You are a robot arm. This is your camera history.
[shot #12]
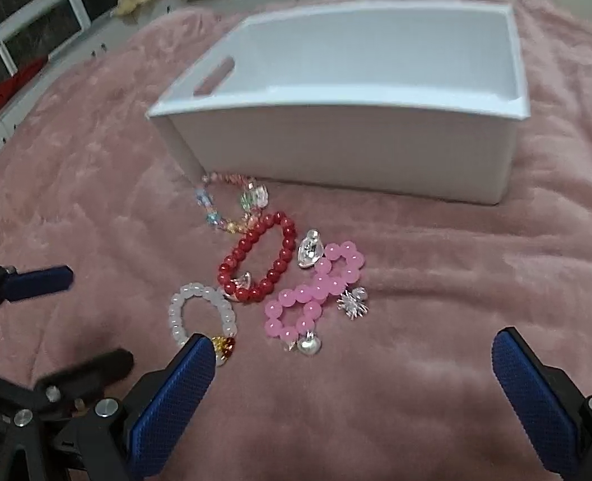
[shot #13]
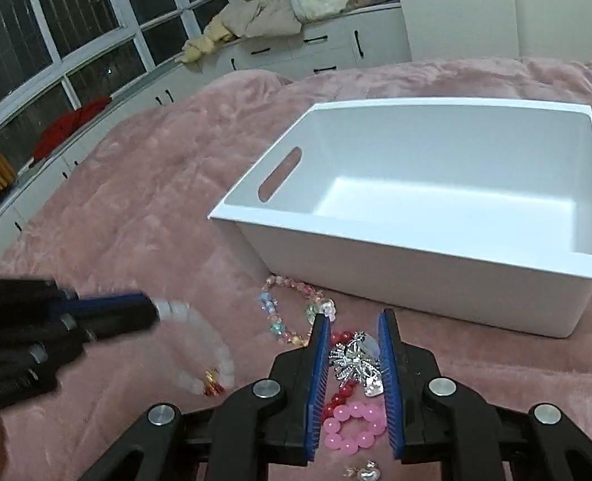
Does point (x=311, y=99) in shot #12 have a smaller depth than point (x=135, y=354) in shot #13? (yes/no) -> Yes
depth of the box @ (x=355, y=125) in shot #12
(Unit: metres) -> 0.208 m
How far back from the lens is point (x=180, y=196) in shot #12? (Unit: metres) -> 0.326 m
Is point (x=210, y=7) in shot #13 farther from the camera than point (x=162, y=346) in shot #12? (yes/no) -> Yes
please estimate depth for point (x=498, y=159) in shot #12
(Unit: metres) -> 0.184 m
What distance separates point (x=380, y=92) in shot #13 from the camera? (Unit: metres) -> 0.530 m
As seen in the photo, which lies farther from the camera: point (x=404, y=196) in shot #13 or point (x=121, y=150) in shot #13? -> Point (x=121, y=150) in shot #13
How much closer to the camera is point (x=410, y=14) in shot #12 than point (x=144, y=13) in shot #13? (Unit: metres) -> 1.869 m
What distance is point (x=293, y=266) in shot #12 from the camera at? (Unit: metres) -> 0.253 m
